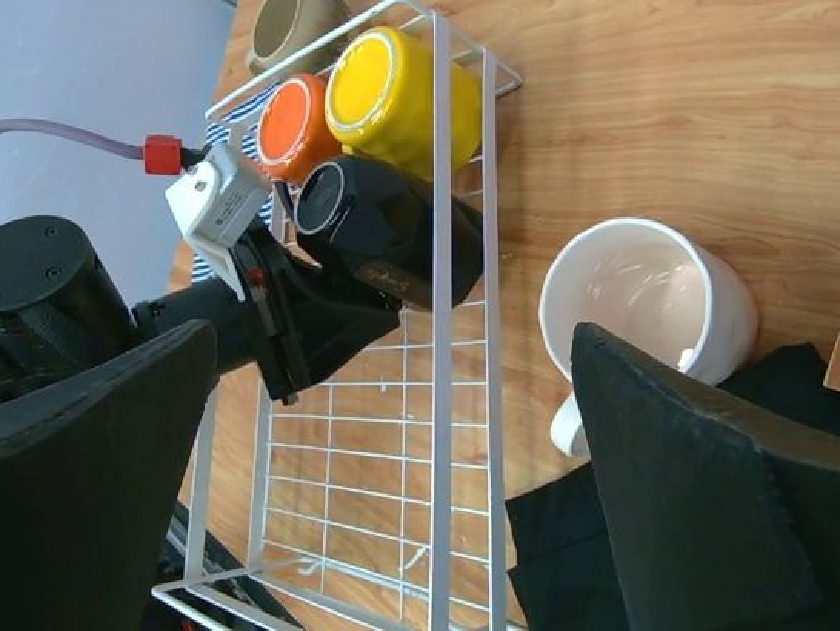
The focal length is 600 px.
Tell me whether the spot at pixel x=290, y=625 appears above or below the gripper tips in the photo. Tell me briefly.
The spot at pixel x=290, y=625 appears below the gripper tips in the photo.

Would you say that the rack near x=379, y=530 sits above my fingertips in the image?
No.

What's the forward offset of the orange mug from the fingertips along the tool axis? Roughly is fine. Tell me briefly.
Roughly 0.27 m.

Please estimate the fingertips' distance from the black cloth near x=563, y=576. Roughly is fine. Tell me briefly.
The fingertips are 0.26 m from the black cloth near x=563, y=576.

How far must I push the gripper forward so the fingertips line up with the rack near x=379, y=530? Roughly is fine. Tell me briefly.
About 0.06 m.

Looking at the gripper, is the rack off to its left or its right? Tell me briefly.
My answer: left.

